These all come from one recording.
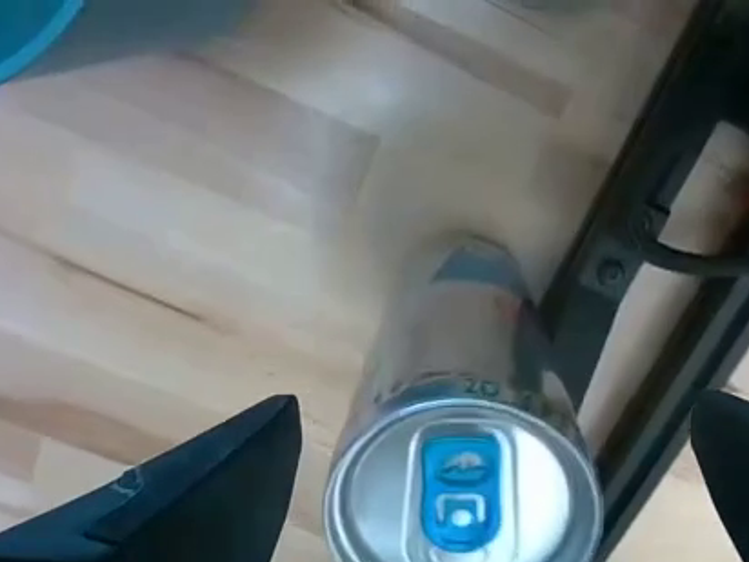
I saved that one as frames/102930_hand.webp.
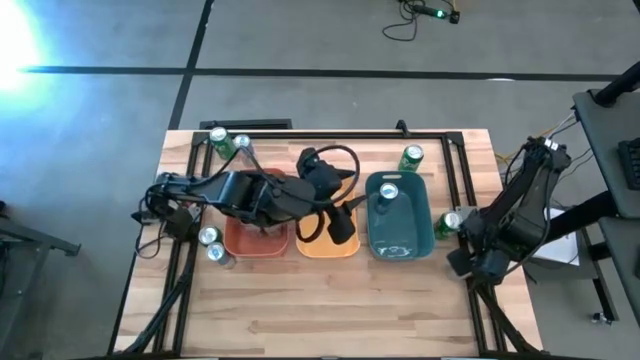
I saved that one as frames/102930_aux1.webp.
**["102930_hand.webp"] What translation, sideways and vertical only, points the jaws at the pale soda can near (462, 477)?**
left by 9 mm, down by 7 mm

